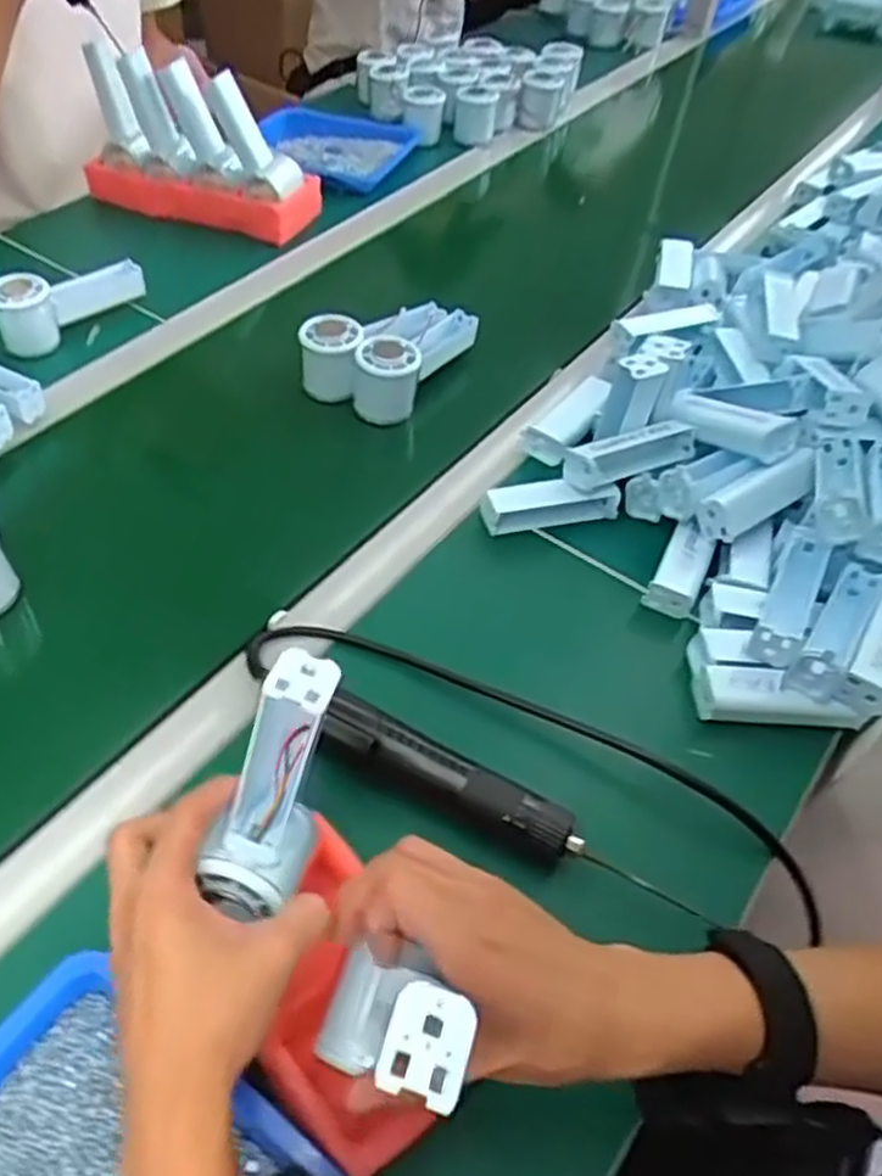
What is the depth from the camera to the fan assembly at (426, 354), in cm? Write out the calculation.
Edge pixels: (460, 308), (361, 419)
Actual size across the line of sight ≈ 14.0 cm
Apparent size = √((460 − 361)² + (419 − 308)²) = 149 px
Focal length ≈ 830 px
Depth = focal length × actual size / apparent size = 830 × 14.0 / 149 = 78.0 cm
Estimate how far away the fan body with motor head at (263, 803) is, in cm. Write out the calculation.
Edge pixels: (329, 658), (232, 919)
Actual size across the line of sight ≈ 12.1 cm
Apparent size = √((329 − 232)² + (919 − 658)²) = 278 px
Depth = focal length × actual size / apparent size = 830 × 12.1 / 278 = 36.1 cm
